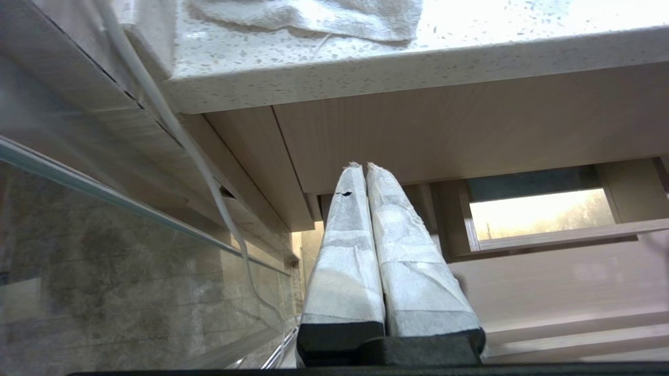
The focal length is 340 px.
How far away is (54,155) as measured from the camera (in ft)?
0.519

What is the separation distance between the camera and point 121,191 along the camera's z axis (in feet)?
0.674

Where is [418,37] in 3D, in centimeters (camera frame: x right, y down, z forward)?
(4.7, -8.4, 18.3)

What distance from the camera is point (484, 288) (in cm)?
63.1

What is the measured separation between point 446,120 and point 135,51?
250 mm

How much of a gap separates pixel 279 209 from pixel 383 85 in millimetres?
367

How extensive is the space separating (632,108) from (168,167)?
0.434m

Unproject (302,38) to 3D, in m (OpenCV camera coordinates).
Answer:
(-0.016, -0.083, 0.182)

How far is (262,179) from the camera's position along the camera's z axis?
0.405m

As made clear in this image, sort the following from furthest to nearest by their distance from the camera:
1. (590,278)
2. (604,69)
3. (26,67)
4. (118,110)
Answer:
(590,278) > (604,69) > (118,110) > (26,67)

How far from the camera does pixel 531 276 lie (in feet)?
2.091

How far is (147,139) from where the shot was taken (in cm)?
20.1

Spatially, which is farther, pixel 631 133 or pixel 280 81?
pixel 631 133

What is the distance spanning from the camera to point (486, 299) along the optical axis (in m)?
0.625

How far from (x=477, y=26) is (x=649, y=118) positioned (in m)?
0.324

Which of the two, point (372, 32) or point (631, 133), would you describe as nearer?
point (372, 32)

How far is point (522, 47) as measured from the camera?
0.622 ft

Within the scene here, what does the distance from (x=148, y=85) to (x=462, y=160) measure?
0.369 metres

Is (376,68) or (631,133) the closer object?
(376,68)

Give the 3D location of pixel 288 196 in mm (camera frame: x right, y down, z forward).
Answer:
(-64, 6, 481)

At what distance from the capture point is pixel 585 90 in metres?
0.289

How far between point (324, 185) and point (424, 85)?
10.29 inches

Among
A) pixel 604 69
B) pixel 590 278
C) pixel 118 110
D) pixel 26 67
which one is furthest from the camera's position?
pixel 590 278
